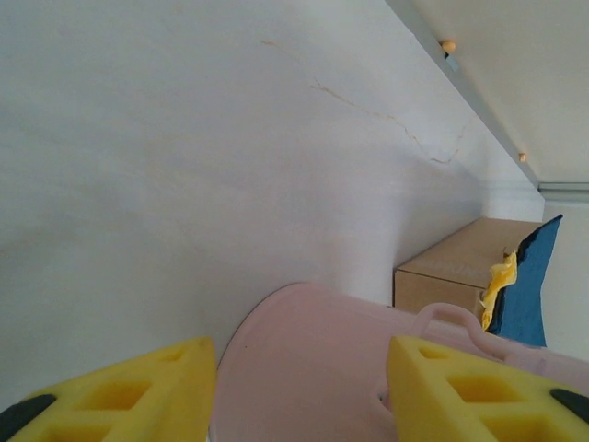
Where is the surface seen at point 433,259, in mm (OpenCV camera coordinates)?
(98, 28, 258)

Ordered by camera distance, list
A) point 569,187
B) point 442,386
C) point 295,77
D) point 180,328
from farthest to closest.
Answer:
1. point 569,187
2. point 295,77
3. point 180,328
4. point 442,386

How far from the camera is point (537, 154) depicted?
21.32 inches

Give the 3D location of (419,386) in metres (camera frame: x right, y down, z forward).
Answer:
(0.024, 0.033, 0.071)

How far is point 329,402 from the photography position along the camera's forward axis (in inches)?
4.47

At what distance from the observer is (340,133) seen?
19.0cm

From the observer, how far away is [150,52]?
0.366 feet

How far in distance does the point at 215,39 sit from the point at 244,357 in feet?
0.39

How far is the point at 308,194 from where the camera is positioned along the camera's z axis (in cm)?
17.4

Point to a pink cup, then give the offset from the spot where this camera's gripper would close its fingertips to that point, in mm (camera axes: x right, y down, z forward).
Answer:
(368, 368), offset (22, 12, 21)

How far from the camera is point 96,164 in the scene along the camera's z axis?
4.06 inches

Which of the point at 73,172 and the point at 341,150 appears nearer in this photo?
the point at 73,172

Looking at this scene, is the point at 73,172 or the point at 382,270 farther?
the point at 382,270

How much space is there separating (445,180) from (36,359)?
0.968ft

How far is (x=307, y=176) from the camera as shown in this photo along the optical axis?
173mm

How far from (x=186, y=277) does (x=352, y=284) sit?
4.40 inches

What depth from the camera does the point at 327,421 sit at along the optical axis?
0.366 ft
